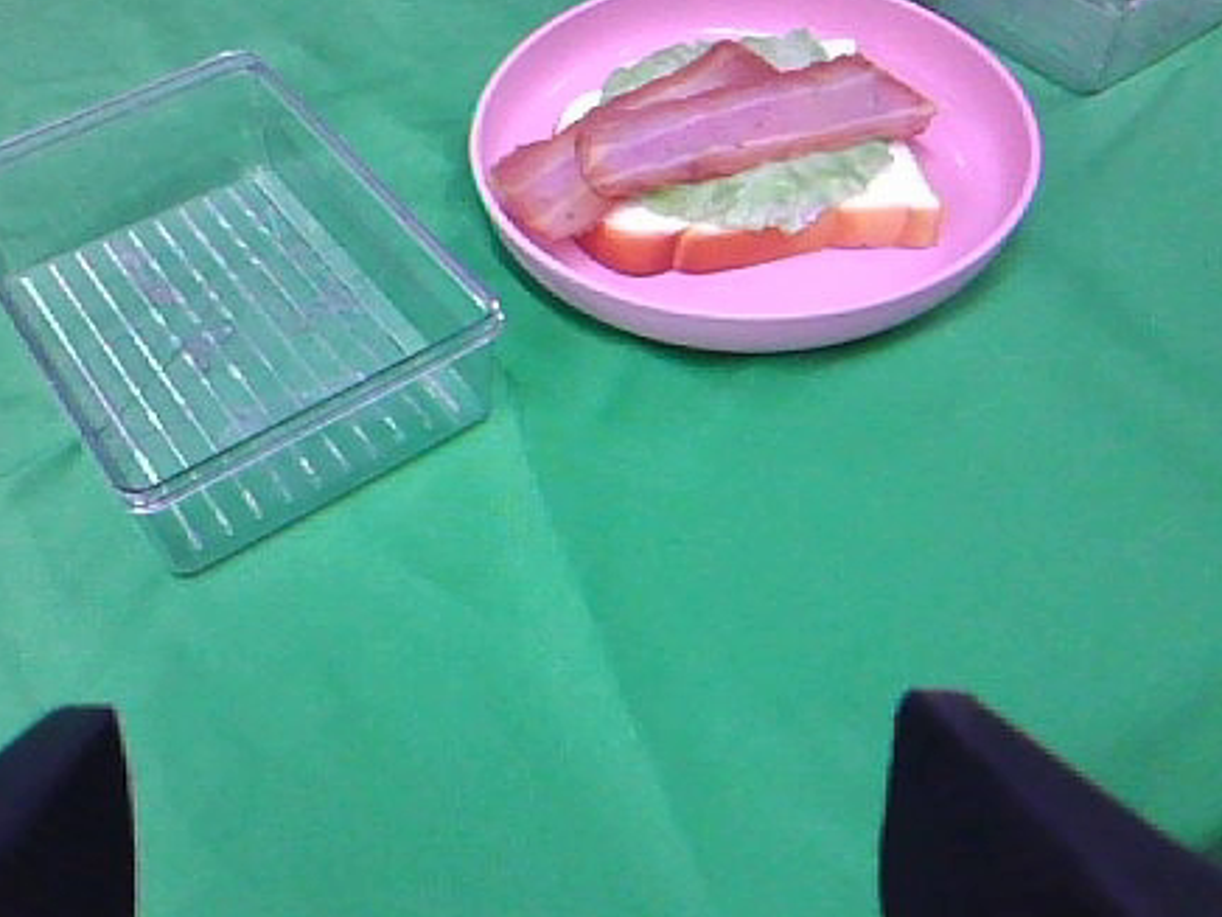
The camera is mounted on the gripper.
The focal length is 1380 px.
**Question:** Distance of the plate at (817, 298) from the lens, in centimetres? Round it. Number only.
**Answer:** 50

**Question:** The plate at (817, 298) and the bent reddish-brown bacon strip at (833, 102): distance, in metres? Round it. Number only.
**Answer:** 0.08

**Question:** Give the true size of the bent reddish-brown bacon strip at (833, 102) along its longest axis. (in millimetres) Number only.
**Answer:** 134

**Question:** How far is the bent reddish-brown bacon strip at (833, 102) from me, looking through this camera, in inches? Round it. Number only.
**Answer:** 21

